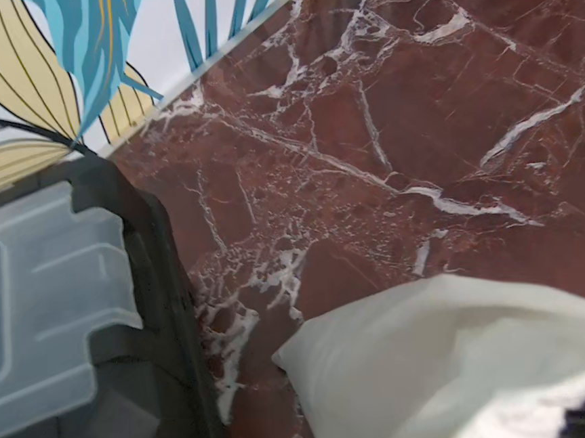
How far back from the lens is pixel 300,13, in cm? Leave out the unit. 60.6
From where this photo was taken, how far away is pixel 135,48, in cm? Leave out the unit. 53.4
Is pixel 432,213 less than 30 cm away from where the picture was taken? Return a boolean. False
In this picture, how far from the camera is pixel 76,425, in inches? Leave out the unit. 7.4
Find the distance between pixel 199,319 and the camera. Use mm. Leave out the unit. 405
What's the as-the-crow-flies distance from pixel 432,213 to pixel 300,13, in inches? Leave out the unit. 12.5
